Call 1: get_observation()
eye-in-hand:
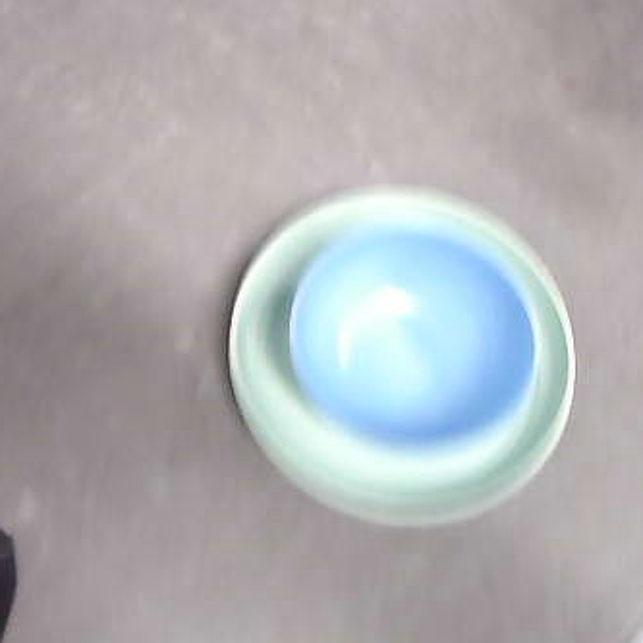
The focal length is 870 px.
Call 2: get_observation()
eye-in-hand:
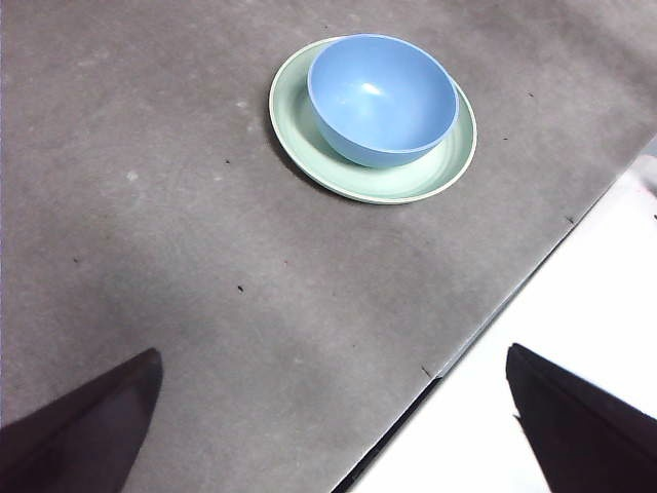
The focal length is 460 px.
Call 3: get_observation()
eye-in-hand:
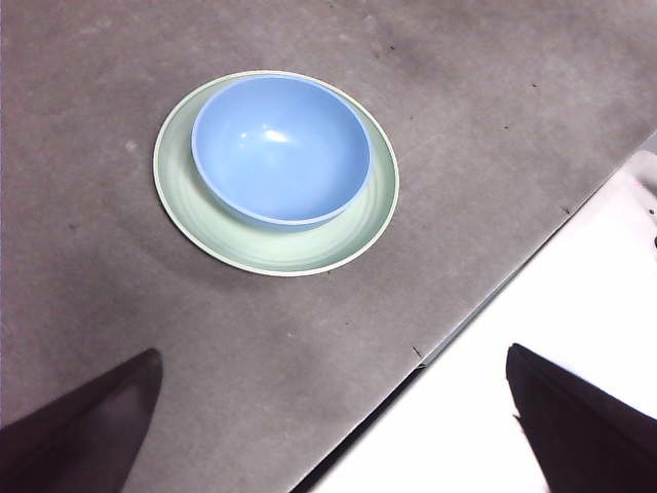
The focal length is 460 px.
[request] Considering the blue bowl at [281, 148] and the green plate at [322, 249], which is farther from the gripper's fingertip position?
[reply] blue bowl
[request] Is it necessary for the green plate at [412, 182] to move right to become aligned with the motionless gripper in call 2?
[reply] Nope
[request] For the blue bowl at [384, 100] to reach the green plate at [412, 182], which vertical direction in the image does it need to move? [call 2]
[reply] down
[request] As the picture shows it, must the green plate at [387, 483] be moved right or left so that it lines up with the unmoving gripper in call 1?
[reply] left
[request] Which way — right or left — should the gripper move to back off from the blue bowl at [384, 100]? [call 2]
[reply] left
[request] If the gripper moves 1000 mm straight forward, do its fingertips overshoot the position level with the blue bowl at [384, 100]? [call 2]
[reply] Yep
